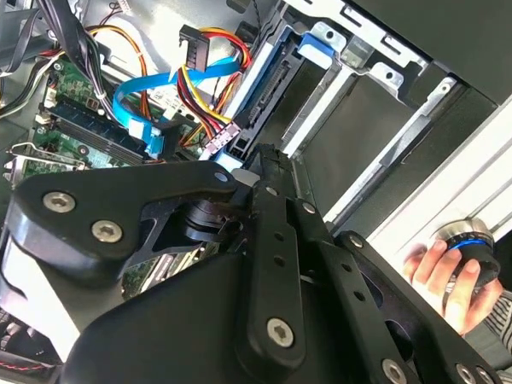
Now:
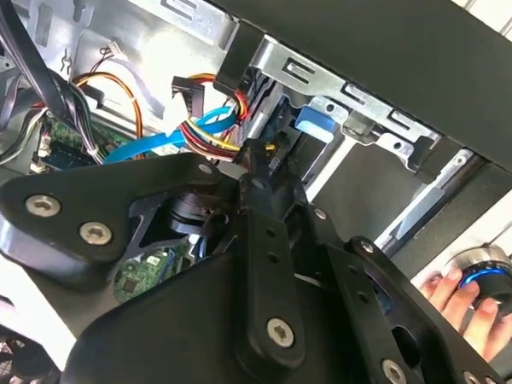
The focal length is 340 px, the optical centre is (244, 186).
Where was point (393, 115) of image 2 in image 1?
[386, 39]
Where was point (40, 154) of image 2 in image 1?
[46, 105]
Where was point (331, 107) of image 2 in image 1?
[331, 34]
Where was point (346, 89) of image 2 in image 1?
[345, 11]
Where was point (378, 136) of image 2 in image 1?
[371, 66]
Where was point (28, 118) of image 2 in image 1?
[36, 69]
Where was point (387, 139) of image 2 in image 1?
[380, 69]
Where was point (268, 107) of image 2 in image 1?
[272, 41]
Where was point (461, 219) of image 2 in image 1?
[444, 145]
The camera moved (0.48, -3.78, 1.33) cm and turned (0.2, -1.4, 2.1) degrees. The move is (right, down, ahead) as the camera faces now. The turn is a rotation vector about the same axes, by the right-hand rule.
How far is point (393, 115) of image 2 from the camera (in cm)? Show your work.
Same point in image 1: (386, 39)
Lens distortion: small
Without the rotation = (386, 39) rotated by (-0.2, 1.4, -2.1) degrees = (390, 34)
Disparity in y = 34 - 115 = -81 px
Pixels from centre = 34 - 186 = -152 px
Depth = (focal length × move down - pixels from centre × move ahead) / disparity = (340 × (-3.78) - (-152) × 1.33) / (-81) = (-1285.2 - (-202.16)) / (-81) = -1083.04 / (-81) = 13.4 cm
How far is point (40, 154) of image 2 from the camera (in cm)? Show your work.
Same point in image 1: (46, 105)
Lens distortion: small
Without the rotation = (46, 105) rotated by (-0.2, 1.4, -2.1) degrees = (54, 114)
Disparity in y = 114 - 154 = -40 px
Pixels from centre = 114 - 186 = -72 px
Depth = (focal length × move down - pixels from centre × move ahead) / disparity = (340 × (-3.78) - (-72) × 1.33) / (-40) = (-1285.2 - (-95.76)) / (-40) = -1189.44 / (-40) = 29.7 cm
